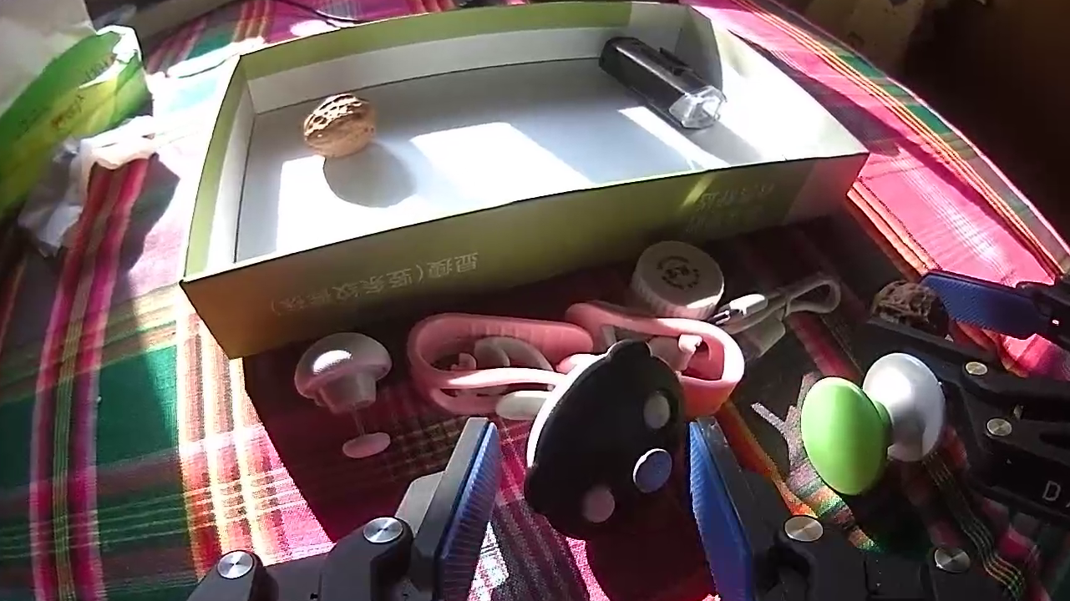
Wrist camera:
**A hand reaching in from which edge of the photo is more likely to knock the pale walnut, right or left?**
left

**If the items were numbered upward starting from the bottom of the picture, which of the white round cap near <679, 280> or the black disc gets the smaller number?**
the black disc

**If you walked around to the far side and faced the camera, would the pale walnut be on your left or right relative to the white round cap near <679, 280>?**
right

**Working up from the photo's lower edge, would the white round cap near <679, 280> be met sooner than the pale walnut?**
yes

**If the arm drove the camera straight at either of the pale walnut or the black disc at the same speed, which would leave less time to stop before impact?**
the black disc

